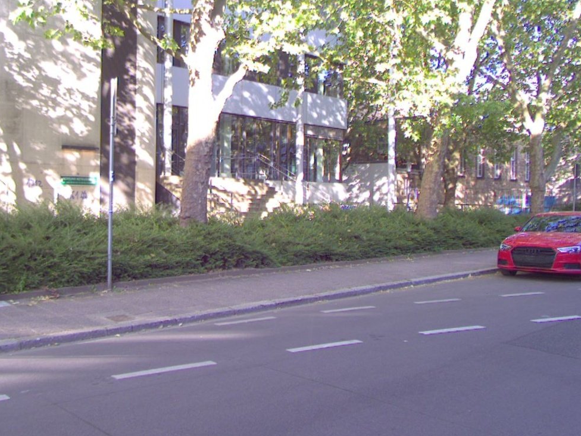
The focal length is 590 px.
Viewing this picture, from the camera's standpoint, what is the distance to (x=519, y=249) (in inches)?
536

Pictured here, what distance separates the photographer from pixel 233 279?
34.9ft

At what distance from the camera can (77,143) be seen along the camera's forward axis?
1714 cm

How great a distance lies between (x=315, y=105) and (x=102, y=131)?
17.5m

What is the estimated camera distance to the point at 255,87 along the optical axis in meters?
29.7

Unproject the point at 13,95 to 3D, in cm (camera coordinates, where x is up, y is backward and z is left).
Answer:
(332, -1556, 777)

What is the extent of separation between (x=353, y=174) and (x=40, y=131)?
32.4 m

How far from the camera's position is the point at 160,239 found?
10.4 metres

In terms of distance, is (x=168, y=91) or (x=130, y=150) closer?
(x=130, y=150)

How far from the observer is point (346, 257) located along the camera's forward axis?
14.0 meters

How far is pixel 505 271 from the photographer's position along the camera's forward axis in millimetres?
14474

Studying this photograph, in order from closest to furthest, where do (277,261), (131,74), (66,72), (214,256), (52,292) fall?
(52,292), (214,256), (277,261), (66,72), (131,74)

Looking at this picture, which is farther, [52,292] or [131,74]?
[131,74]

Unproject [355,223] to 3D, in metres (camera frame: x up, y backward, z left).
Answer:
(-0.14, -15.53, -1.57)

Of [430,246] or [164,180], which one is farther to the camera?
[164,180]

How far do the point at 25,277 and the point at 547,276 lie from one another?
1056 centimetres

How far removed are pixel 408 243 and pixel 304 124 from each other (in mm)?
18184

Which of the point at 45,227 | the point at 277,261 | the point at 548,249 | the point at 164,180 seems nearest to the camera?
the point at 45,227

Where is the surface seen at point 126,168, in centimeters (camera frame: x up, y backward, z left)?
(152, -1854, 531)

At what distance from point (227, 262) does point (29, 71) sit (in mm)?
9138

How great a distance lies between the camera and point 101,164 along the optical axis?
17870 millimetres

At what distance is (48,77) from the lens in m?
16.3

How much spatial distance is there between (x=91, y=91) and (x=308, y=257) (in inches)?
357
